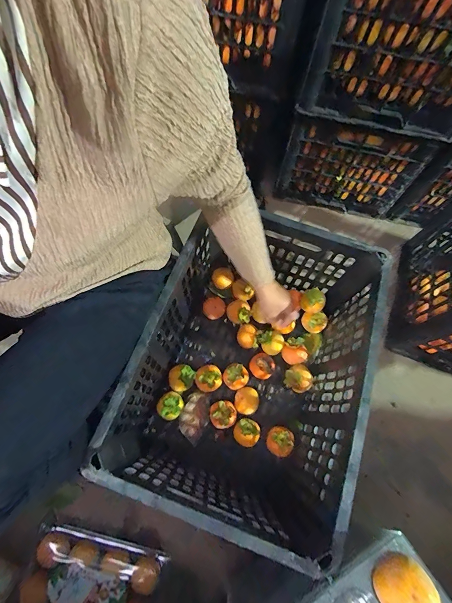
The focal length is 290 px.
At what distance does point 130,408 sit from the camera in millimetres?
476

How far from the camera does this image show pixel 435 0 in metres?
0.451

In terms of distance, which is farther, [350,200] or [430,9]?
[350,200]

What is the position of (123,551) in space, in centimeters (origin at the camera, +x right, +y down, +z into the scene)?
(-19.4, 47.2, 55.3)

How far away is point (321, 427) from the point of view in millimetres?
536

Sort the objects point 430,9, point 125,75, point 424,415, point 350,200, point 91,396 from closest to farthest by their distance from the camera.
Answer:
point 125,75, point 91,396, point 430,9, point 424,415, point 350,200

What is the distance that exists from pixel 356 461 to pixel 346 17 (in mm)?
700

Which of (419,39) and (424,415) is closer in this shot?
(419,39)

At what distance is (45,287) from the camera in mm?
361

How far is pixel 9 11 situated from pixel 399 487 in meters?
0.899

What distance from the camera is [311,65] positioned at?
0.566m

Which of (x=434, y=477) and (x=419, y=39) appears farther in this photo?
(x=434, y=477)

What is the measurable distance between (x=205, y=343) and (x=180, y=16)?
0.626 m

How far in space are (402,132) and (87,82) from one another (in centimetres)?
70.9

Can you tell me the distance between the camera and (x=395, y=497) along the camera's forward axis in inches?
25.05

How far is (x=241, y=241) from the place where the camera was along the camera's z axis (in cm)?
46.6

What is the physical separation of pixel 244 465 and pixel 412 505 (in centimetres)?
37.9

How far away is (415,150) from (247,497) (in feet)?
2.734

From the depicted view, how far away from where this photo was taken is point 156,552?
1.855ft

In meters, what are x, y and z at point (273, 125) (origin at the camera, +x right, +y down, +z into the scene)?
(0.114, -0.419, 0.697)

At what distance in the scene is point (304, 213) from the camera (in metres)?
0.942

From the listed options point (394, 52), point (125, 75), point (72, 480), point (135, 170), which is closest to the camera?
point (125, 75)

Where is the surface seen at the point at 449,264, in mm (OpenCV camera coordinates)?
(589, -96, 772)
